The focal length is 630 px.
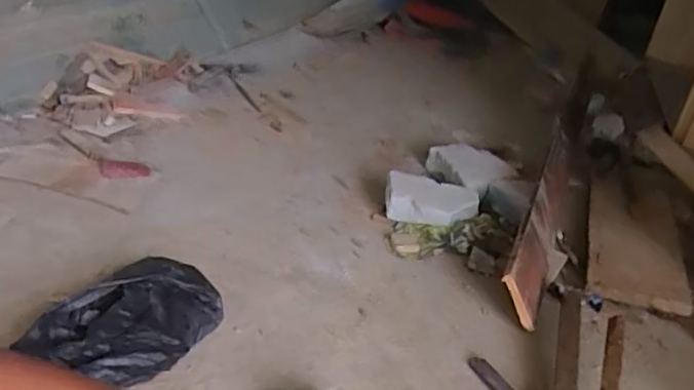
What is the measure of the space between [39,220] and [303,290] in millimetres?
550

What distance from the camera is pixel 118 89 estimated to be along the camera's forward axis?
184.4 centimetres

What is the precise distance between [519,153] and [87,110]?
1215 mm

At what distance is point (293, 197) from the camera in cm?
150.4

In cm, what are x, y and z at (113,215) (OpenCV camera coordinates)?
(-48.4, 4.2, 129.6)

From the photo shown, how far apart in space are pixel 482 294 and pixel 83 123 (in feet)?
3.620

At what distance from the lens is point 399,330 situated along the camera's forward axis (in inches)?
43.82

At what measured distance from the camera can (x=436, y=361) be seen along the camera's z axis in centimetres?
106.0

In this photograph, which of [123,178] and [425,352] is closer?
[425,352]

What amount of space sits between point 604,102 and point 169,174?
1468mm

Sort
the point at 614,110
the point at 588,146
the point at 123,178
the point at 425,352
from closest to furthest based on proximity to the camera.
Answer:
the point at 425,352 → the point at 123,178 → the point at 588,146 → the point at 614,110

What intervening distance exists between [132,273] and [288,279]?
0.295m

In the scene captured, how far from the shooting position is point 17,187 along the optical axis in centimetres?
137.3

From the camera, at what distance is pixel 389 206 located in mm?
1361

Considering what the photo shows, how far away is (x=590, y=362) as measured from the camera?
1.079 m

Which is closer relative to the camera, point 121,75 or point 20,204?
point 20,204

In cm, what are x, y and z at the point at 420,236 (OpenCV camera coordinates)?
(15.5, 8.8, 132.4)

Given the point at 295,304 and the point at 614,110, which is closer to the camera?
the point at 295,304

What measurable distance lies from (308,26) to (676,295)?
185.7 cm

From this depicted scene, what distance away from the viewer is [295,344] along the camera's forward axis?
1.041 meters

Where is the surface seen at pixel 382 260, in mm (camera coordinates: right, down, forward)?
(71, 130, 1246)

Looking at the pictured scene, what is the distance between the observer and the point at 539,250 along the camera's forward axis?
4.036ft

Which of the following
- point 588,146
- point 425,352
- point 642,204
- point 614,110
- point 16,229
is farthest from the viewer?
point 614,110
